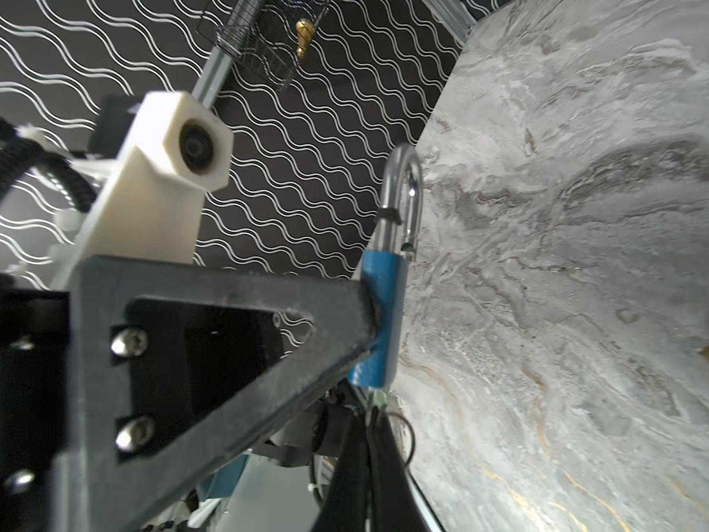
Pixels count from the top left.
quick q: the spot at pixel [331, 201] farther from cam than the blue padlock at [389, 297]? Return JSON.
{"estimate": true}
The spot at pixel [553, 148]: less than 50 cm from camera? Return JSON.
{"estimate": true}
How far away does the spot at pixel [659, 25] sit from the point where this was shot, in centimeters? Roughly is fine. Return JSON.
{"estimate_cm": 29}
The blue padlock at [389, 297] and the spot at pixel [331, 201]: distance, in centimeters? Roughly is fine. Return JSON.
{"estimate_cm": 61}
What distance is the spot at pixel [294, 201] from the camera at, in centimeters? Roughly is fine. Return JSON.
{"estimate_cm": 64}
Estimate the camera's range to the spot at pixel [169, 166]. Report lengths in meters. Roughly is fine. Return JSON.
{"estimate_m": 0.12}
